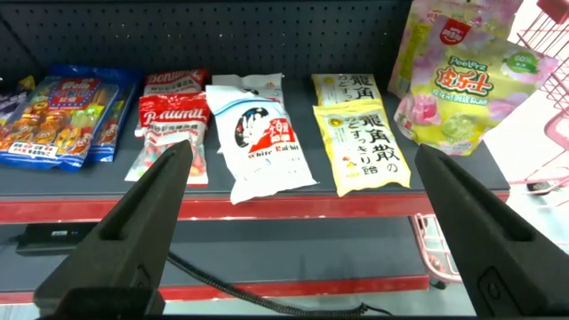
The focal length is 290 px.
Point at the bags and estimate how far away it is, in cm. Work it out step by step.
Pixel: (262, 133)
Endpoints: (220, 145), (291, 127)
Size in the image = sqrt((291 - 220)**2 + (145 - 127)**2) = 73 px
Real size ~ 11.6 cm
Distance = focal length * real size / size in the image = 290 * 11.6 / 73 = 46.1 cm
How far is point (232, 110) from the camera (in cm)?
45.9
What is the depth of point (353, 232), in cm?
78.5
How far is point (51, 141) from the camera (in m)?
0.457
